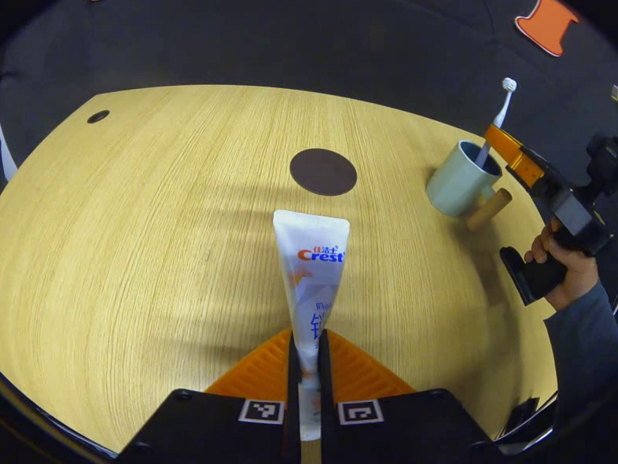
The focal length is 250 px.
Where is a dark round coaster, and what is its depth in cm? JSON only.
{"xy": [323, 171], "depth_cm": 39.6}
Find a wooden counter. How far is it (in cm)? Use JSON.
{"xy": [119, 252], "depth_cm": 25.9}
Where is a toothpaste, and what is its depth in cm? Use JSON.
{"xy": [312, 267], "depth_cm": 13.4}
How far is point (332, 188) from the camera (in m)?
0.376
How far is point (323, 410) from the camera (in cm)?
6.8
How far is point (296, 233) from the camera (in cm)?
13.7
